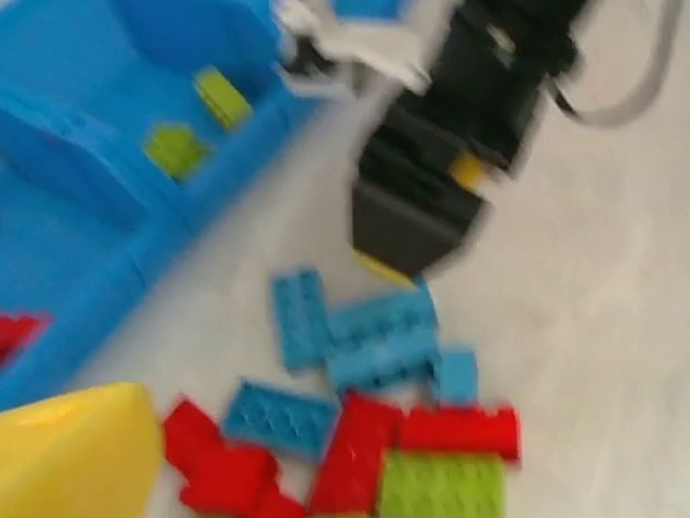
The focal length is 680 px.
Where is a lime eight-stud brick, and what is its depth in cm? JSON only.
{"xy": [427, 489], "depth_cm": 34.8}
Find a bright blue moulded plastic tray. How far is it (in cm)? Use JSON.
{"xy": [35, 111], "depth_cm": 43.7}
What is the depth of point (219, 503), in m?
0.343
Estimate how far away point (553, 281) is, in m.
0.443
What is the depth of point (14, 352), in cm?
41.8
